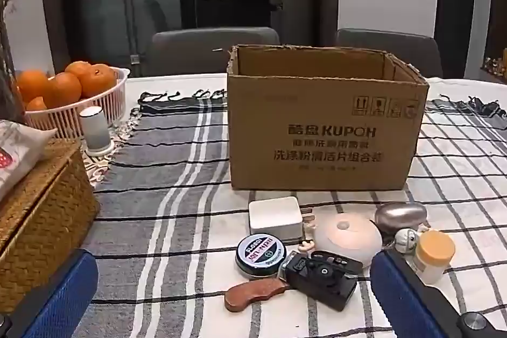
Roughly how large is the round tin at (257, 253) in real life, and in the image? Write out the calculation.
Real size ≈ 4.4 cm
Edge pixels: (239, 243), (279, 266)
Size in pixels = √((279 - 239)² + (266 - 243)²) = 46 px
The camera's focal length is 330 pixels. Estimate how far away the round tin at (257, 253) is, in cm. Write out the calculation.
Distance = focal length × real size / size in pixels = 330 × 4.4 / 46 = 31.6 cm
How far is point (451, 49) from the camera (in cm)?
265.4
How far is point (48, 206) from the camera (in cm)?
27.8
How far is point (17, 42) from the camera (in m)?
1.560
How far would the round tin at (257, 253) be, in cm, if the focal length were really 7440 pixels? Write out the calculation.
Distance = focal length × real size / size in pixels = 7440 × 4.4 / 46 = 711.7 cm
